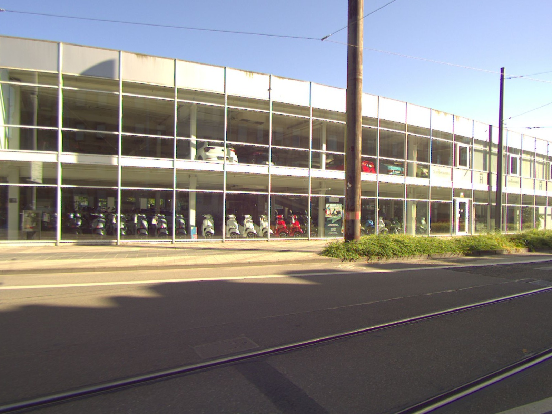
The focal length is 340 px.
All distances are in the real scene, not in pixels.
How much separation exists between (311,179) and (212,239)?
6.15 metres

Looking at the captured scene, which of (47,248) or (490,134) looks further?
(490,134)

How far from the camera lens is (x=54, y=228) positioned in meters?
12.0

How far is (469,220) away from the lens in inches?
954

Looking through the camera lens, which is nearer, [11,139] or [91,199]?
[11,139]

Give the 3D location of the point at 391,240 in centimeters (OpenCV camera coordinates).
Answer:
(395, 112, 1184)

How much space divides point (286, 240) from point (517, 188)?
68.9 ft

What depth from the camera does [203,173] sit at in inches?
589

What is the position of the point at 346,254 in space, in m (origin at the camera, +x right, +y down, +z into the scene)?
(2.23, 1.45, 10.86)

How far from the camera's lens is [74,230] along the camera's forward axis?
491 inches

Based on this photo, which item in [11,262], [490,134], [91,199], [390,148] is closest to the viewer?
[11,262]

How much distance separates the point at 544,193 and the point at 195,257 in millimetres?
32386

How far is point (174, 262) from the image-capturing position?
8970 mm

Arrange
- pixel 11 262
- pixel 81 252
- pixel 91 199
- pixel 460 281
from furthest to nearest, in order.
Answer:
pixel 91 199, pixel 81 252, pixel 11 262, pixel 460 281

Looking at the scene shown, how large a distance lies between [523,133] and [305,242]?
72.6 feet

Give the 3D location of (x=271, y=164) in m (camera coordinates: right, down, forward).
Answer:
(-0.21, -1.81, 14.99)

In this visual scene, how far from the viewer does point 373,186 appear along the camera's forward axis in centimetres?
1917

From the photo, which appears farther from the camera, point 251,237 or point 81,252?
point 251,237

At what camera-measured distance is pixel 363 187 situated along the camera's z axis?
62.0 ft

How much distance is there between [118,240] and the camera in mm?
12615

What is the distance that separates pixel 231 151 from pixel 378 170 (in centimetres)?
771

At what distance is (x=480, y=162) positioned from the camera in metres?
23.1

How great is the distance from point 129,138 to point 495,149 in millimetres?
25335
